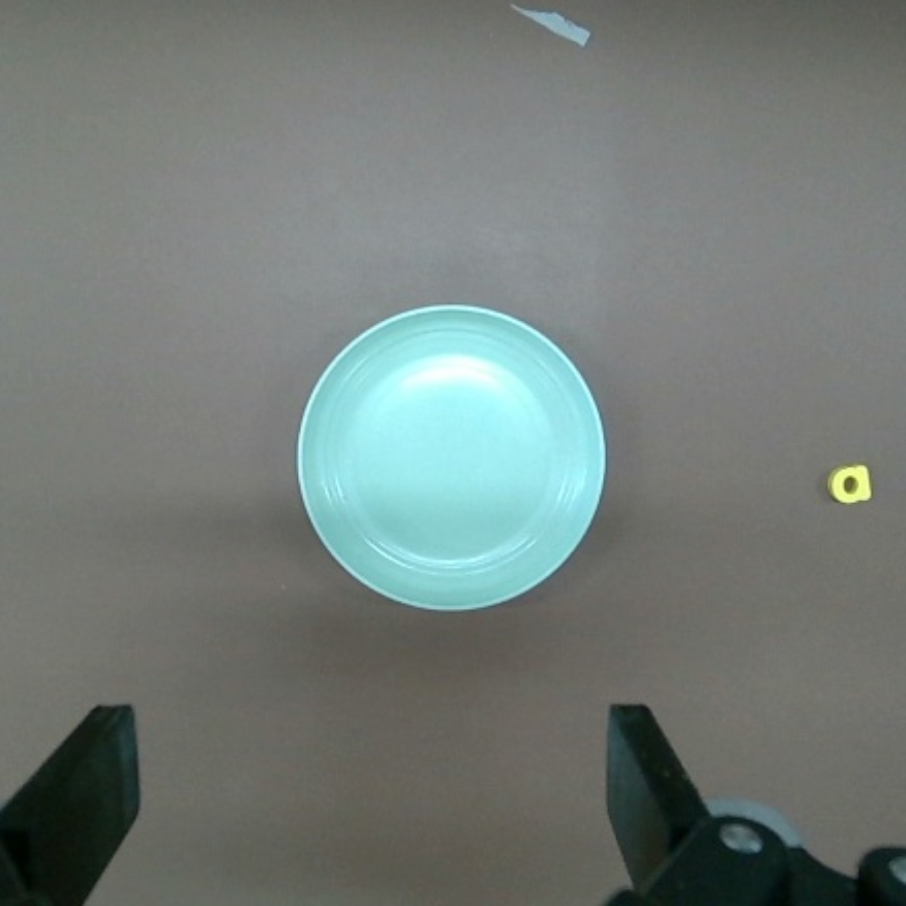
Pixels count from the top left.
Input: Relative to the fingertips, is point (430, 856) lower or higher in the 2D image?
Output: In the 2D image, point (430, 856) appears lower than the fingertips.
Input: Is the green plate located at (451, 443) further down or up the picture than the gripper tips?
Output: The green plate located at (451, 443) is further up in the picture.
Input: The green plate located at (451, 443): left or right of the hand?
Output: Confirmed: right.
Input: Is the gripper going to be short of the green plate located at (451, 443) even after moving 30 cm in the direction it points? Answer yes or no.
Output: yes
